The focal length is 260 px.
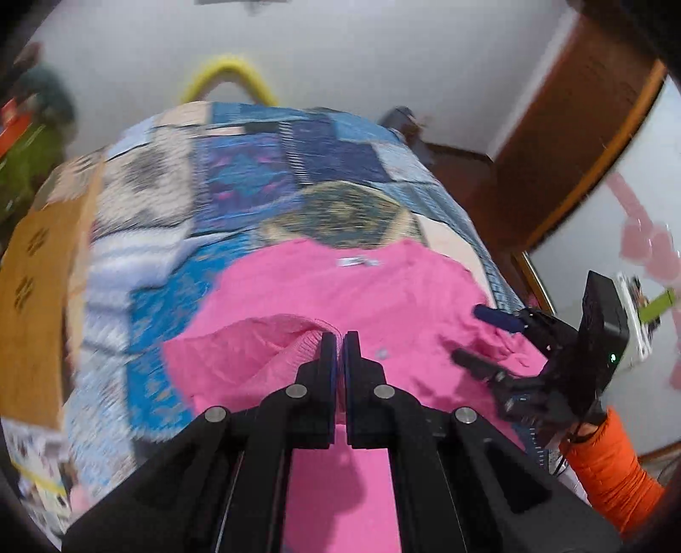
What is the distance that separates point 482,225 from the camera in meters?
1.467

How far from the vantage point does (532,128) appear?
1.418 meters

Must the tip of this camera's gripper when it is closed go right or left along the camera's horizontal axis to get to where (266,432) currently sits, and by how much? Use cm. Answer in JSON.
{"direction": "left", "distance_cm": 2.0}

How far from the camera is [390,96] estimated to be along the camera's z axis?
1300mm

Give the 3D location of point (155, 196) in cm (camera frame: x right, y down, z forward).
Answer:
(-35.8, -15.0, 39.1)

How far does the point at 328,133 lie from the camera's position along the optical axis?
56.4 centimetres

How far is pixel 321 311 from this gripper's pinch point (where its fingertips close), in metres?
0.151

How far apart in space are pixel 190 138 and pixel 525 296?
167.1 cm

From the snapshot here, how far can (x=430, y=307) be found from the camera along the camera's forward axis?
0.336 metres

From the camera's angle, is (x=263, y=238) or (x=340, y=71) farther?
(x=340, y=71)

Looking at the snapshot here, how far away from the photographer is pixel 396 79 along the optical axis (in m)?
1.188

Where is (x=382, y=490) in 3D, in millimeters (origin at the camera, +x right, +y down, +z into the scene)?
(39, 208, 185)

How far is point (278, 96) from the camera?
111.0cm

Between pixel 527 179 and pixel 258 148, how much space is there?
6.772 ft

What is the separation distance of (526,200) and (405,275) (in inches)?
78.75

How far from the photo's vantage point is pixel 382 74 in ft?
3.757

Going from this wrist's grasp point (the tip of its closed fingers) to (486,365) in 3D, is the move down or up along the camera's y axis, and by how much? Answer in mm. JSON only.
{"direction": "down", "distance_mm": 41}

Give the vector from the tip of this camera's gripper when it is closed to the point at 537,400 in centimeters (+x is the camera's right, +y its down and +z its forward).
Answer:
(15.5, 6.5, 1.5)

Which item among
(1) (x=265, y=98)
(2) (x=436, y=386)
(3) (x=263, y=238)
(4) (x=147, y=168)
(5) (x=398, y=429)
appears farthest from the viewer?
(1) (x=265, y=98)

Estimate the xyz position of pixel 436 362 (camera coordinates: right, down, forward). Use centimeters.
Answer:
(12.0, 11.2, 30.5)

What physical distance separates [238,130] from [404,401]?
61.0cm

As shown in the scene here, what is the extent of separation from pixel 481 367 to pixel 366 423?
162 millimetres

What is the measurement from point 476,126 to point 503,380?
218.7 cm

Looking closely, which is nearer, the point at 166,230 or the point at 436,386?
the point at 436,386

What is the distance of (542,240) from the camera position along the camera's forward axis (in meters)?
1.130

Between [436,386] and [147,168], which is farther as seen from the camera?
[147,168]

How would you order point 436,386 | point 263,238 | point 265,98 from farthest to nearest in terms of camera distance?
point 265,98 → point 263,238 → point 436,386
